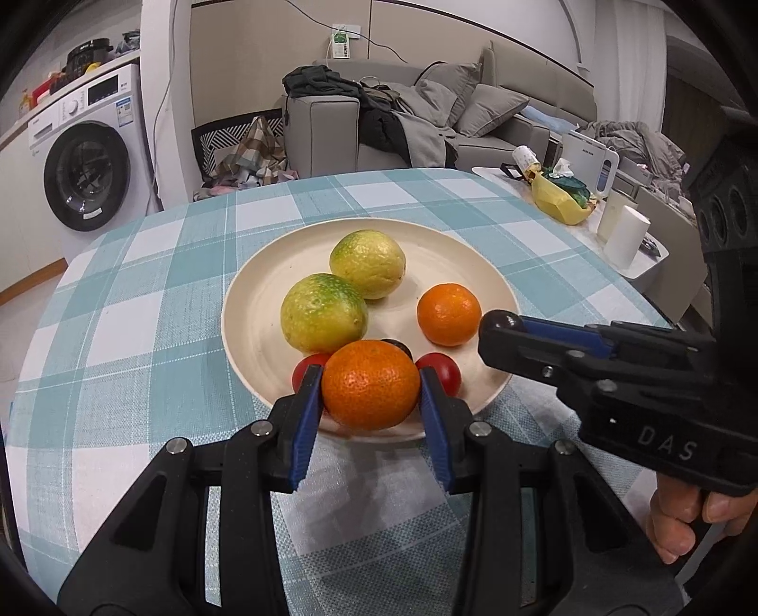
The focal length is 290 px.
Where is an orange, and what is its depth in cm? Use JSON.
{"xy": [371, 384], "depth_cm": 10.7}
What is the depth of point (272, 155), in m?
1.511
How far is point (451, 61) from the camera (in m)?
1.622
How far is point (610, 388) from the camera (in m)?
0.064
